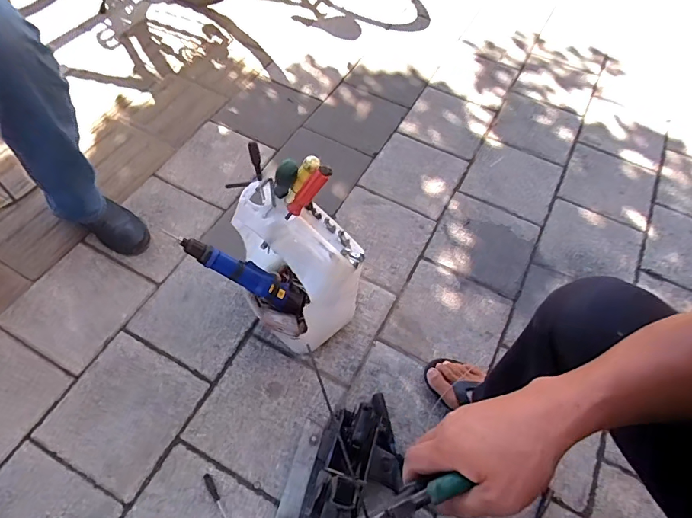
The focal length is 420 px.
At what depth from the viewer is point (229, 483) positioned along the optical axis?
788mm

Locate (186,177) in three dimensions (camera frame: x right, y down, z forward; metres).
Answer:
(-0.433, -0.220, 1.147)

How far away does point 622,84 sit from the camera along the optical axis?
1.449 meters

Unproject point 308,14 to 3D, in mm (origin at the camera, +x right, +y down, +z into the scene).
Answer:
(-136, -878, 1521)

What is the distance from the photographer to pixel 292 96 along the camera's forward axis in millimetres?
1319

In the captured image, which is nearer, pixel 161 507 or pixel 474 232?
pixel 161 507

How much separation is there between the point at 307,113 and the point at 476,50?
0.687 meters

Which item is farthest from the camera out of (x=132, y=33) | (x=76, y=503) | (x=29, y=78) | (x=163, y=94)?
(x=132, y=33)

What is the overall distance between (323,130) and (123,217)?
1.924ft

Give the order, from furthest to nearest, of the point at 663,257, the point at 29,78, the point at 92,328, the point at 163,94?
1. the point at 163,94
2. the point at 663,257
3. the point at 92,328
4. the point at 29,78

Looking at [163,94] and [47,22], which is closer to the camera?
[163,94]

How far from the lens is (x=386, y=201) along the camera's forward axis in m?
1.146

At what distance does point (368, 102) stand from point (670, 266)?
94.6 cm

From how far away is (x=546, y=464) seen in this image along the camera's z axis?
13.23 inches

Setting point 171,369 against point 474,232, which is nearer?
point 171,369

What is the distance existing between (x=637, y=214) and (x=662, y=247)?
0.110 m

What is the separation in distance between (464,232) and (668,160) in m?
0.720

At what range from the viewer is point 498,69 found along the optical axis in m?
1.455

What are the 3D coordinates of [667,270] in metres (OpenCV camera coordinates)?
(0.817, 0.028, 1.073)

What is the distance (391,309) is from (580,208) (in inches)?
24.57

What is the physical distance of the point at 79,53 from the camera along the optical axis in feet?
4.491

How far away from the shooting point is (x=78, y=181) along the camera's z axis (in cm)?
87.1

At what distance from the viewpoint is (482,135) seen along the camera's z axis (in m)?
1.290
